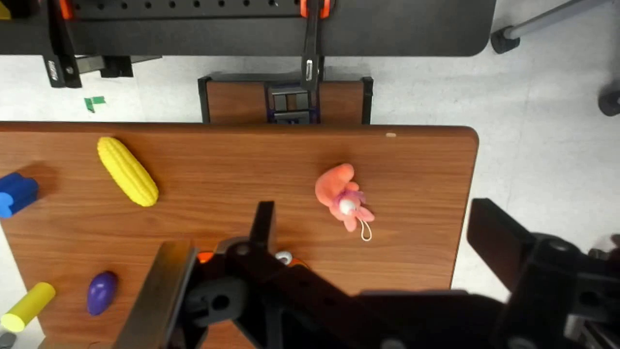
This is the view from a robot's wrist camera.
Measured from the camera, the black workbench at [411, 29] is 0.352 m away.
Comparing the surface at [197, 315] and the yellow corn at [127, 170], the more distant object is the yellow corn at [127, 170].
Along the camera's viewing axis, the surface at [382, 322] is 0.076 m out.
From the surface at [493, 240] to the surface at [382, 322] it is 0.086 m.
From the camera's viewpoint, the closer of the surface at [552, 71] and the surface at [306, 329] is the surface at [306, 329].
The camera sees the surface at [512, 27] at a depth of 0.952 m.
The surface at [493, 240] is at a depth of 0.141 m.
The camera is separated from the surface at [532, 284] by 0.092 m.
